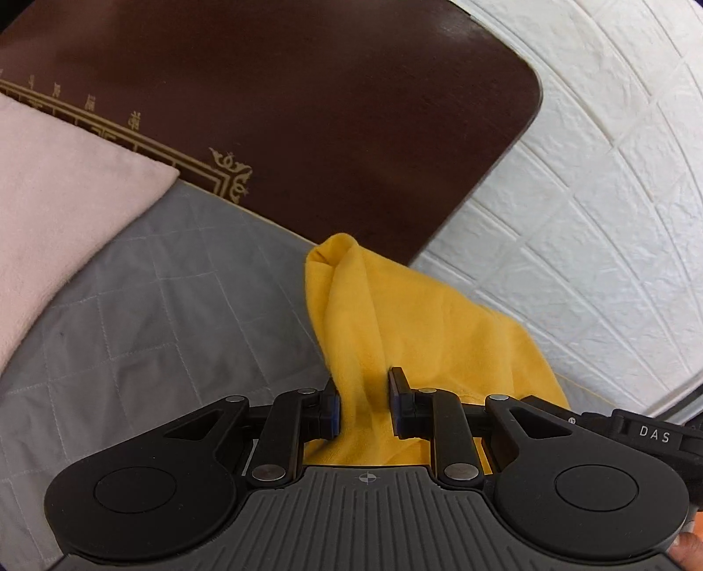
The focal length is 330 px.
Find the distance between the point at x=256, y=260 and the camera.
A. 25.0 centimetres
B. 46.6 centimetres
C. 13.5 centimetres
=> A
Now determine: the point at x=152, y=288 or the point at x=413, y=105, which is farther from the camera?
A. the point at x=413, y=105
B. the point at x=152, y=288
=> A
how far past the point at x=175, y=394 is the point at x=280, y=341, depth-wise
A. 6.2 centimetres
B. 4.0 centimetres
=> A
What's the camera depth reading for the point at x=123, y=345?
A. 2.8 centimetres
B. 8.7 centimetres
C. 15.2 centimetres
D. 5.0 centimetres
=> C
The point at x=280, y=341 from the point at x=123, y=345, distance?
A. 10.6 centimetres
B. 6.7 centimetres
=> A
What is the depth value of the point at x=480, y=280?
A. 54.8 centimetres
B. 35.8 centimetres
=> B
Using depth, how far is the point at x=480, y=280 from the point at x=413, y=105?
A. 38.4 centimetres
B. 21.1 centimetres
=> B
